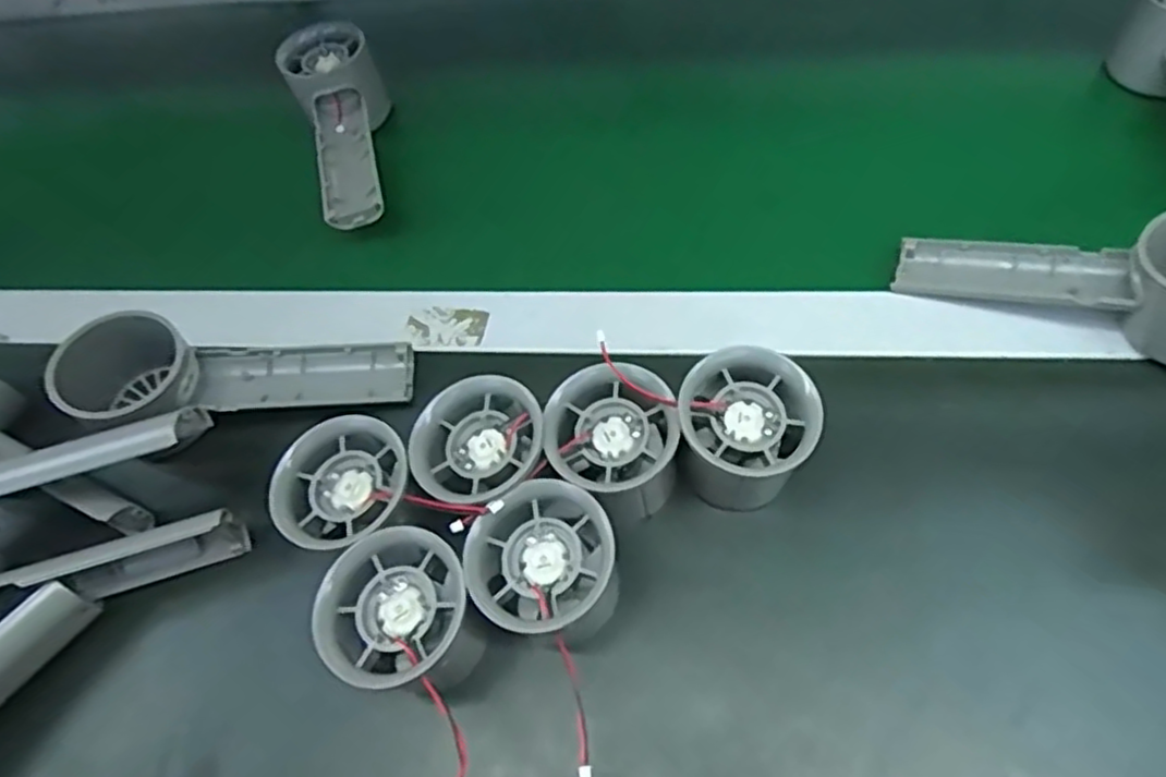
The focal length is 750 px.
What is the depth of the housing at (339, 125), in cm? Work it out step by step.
Edges: (315, 23), (376, 222)
Real span ≈ 12.9 cm
Apparent span = sqrt((376 - 315)^2 + (222 - 23)^2) = 208 px
Distance = focal length * real span / apparent span = 750 * 12.9 / 208 = 46.5 cm
